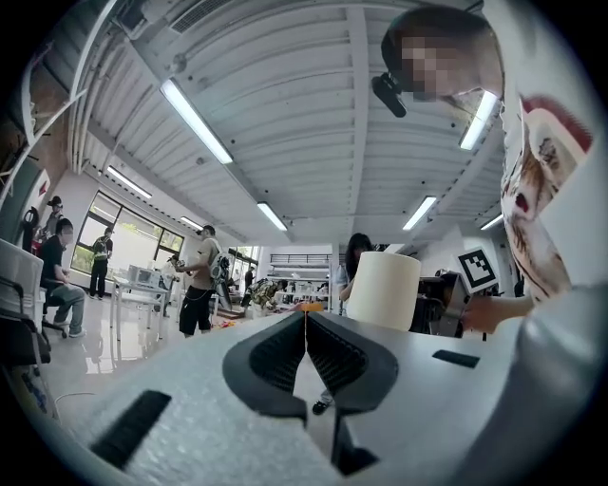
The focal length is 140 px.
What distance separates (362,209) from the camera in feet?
10.260

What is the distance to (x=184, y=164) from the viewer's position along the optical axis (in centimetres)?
198.2

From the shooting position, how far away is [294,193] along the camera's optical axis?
2797 millimetres

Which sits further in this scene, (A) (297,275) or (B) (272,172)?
(A) (297,275)

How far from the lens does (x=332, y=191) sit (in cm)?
266.2

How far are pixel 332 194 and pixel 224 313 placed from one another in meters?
4.837

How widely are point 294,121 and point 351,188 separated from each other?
157.2 centimetres

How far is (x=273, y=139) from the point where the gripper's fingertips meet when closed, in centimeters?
219.3

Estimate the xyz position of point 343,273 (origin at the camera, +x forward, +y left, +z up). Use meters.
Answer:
(1.289, -0.376, -0.296)

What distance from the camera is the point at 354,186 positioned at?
7.411ft

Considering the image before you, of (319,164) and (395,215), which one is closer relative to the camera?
(319,164)

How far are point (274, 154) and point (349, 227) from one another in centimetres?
259.7

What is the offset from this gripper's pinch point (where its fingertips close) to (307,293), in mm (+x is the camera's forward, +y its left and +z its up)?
(3820, -116, -1415)

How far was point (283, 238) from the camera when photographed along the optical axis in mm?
5011

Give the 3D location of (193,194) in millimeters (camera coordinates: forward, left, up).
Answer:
(2811, 2576, 1132)

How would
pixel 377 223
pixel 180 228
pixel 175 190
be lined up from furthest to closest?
pixel 180 228 > pixel 377 223 > pixel 175 190

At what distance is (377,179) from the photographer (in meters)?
2.248

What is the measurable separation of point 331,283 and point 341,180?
9.184 feet

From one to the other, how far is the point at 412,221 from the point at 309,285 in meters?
3.063

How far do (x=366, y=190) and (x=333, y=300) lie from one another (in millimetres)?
2931

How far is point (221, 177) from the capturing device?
238.5cm

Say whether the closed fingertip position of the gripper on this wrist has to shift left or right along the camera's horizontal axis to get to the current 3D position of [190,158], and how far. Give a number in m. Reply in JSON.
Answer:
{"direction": "left", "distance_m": 1.938}

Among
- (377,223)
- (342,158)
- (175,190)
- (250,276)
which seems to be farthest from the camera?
(250,276)

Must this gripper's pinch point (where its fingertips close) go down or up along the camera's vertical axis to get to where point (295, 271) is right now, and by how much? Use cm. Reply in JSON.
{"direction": "down", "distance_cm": 83.4}

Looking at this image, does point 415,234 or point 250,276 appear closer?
point 415,234

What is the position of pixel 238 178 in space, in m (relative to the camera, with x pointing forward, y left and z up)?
(2.189, 1.076, 1.066)

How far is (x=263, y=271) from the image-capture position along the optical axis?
5.392m
